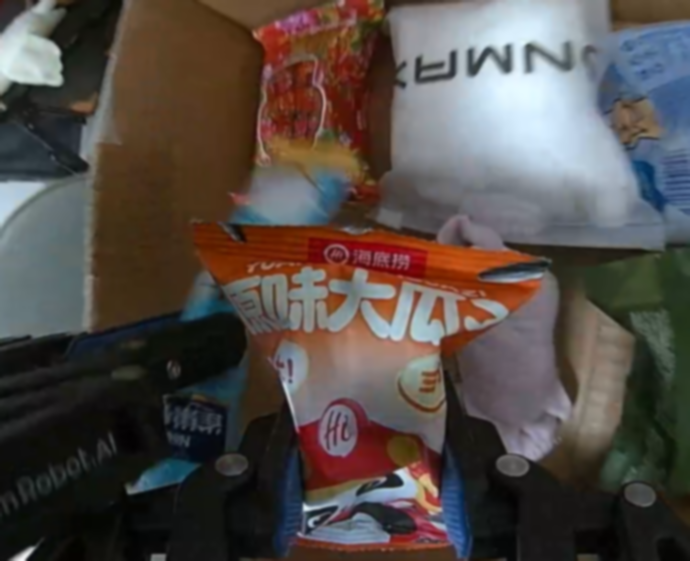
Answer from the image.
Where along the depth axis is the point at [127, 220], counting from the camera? 17.8 centimeters
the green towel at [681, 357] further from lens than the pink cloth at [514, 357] no
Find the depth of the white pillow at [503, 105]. 13.0 centimeters
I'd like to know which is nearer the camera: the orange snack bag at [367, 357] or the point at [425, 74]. the orange snack bag at [367, 357]
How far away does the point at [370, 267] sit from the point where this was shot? 9.2 centimeters
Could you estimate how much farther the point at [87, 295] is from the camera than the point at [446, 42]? 2.6 centimeters
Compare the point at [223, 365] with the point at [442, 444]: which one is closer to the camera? the point at [442, 444]
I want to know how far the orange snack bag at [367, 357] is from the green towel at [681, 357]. 10.4 centimeters
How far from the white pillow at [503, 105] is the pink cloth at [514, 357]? 9.1 centimeters
